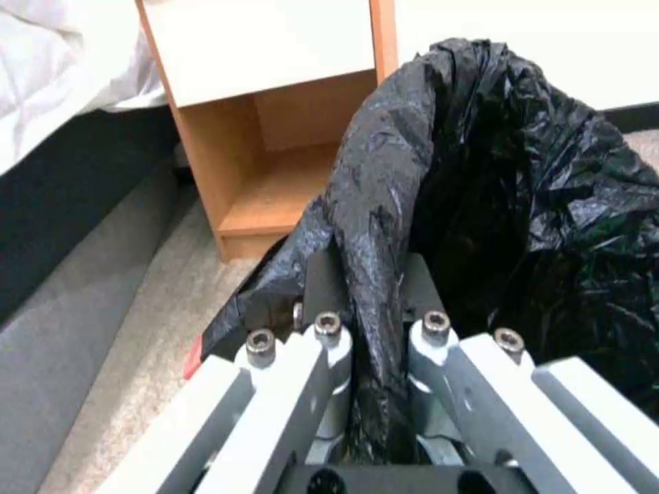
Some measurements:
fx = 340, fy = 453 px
[request] How far does the camera sit from pixel (x=101, y=46)? In inches, please.
[reply] 18.3
[request] Hey, which is nearer the camera, pixel (x=382, y=117) or pixel (x=300, y=387)?
[reply] pixel (x=300, y=387)
[request] How far is pixel (x=316, y=165) from where the picture was taken? In inches, please.
[reply] 33.4
